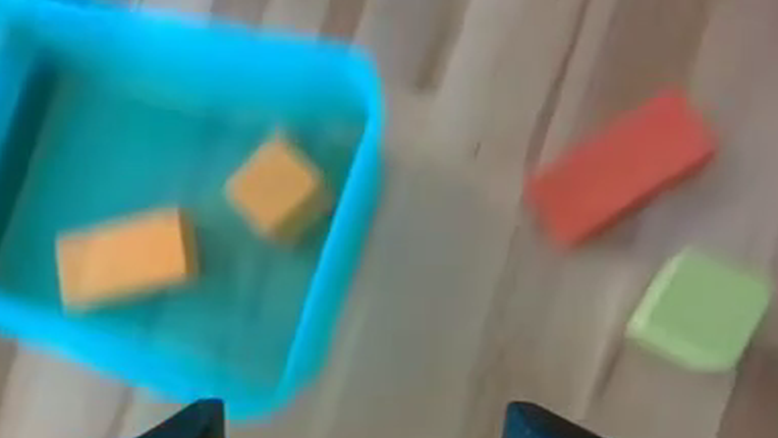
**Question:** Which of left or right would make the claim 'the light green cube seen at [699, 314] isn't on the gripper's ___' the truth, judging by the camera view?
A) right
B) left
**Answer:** B) left

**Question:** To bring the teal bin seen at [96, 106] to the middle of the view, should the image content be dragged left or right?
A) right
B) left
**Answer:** A) right

